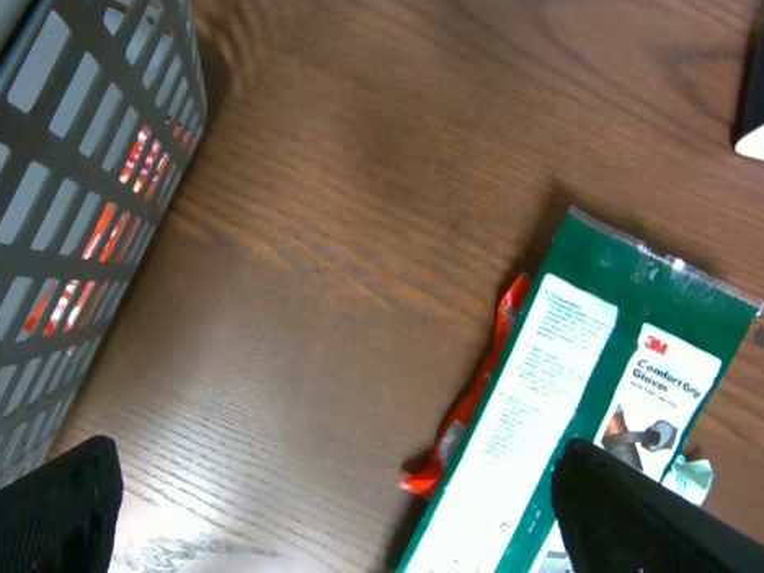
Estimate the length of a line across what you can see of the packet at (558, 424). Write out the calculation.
True span ≈ 12.4 cm
Edge pixels: (489, 390), (663, 475)
Span in the image = √((663 - 489)² + (475 - 390)²) = 194 px
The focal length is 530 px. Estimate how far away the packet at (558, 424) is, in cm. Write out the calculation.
Depth = focal length × true span / span in the image = 530 × 12.4 / 194 = 33.9 cm
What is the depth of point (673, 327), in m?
0.332
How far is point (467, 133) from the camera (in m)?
0.382
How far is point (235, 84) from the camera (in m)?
0.376
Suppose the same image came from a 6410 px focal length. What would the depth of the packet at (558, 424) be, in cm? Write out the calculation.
Depth = focal length × true span / span in the image = 6410 × 12.4 / 194 = 409.7 cm
